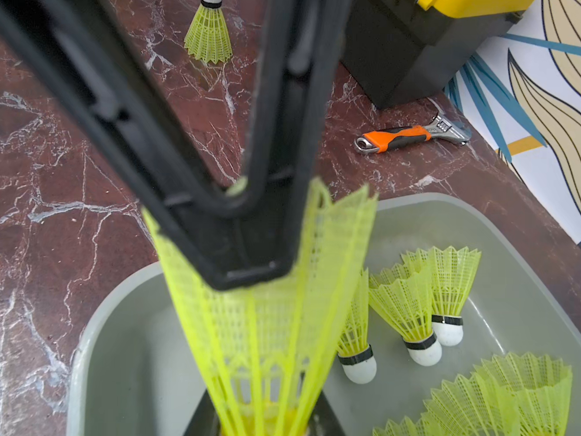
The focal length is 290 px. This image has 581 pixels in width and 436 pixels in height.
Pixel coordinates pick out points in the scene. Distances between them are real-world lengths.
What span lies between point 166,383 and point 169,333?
0.105 feet

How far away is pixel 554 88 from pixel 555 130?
0.051 m

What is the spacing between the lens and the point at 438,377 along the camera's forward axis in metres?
0.268

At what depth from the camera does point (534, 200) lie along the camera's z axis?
441 mm

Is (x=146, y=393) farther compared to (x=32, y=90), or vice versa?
(x=32, y=90)

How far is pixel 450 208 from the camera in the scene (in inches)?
11.61

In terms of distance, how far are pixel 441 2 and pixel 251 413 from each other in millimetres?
384

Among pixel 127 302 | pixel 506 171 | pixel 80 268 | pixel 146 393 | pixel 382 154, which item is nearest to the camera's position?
pixel 127 302

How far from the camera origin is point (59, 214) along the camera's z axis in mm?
235

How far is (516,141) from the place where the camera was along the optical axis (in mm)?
480

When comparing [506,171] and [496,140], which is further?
[496,140]

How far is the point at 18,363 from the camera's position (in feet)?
0.596

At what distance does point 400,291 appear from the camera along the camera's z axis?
24.5cm

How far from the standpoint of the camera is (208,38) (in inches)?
14.46

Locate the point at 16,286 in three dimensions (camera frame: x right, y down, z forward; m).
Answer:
(-0.208, 0.048, 0.201)

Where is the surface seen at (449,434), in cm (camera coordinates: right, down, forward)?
(12.3, 15.9, 24.2)

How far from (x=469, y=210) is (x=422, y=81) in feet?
0.707
